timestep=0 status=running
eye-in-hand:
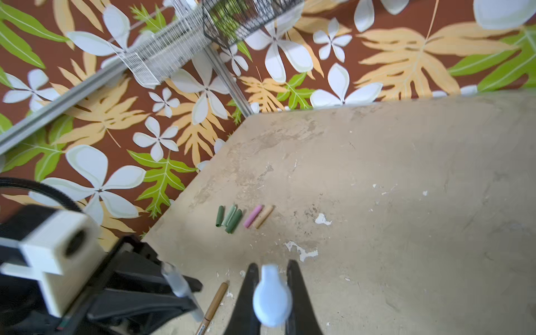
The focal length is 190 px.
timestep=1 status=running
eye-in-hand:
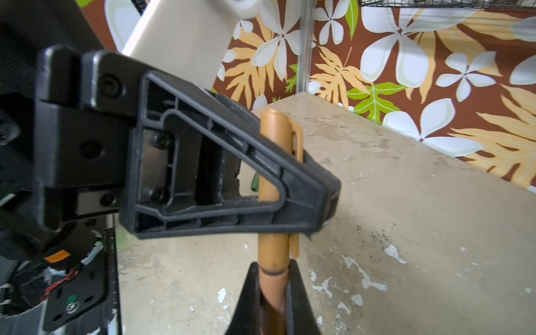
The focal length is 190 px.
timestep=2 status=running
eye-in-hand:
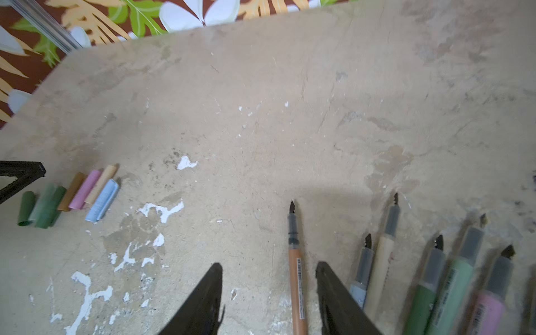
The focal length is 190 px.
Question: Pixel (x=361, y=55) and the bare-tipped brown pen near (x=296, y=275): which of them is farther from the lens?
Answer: Pixel (x=361, y=55).

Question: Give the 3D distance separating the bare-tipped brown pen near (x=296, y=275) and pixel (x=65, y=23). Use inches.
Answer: Roughly 34.0 inches.

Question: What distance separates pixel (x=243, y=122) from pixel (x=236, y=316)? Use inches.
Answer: Roughly 8.5 inches.

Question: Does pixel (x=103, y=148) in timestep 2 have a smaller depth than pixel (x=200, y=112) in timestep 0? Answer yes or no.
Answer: Yes.

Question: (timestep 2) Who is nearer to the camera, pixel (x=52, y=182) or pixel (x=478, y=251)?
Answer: Pixel (x=478, y=251).

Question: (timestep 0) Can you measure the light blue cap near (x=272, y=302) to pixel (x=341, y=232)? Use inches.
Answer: Roughly 11.3 inches.

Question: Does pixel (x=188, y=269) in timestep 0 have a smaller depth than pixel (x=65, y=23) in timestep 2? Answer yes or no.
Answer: Yes.

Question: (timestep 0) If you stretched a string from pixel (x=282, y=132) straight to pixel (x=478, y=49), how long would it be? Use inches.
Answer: Roughly 17.5 inches.

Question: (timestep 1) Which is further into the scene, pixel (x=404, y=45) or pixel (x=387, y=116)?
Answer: Pixel (x=387, y=116).

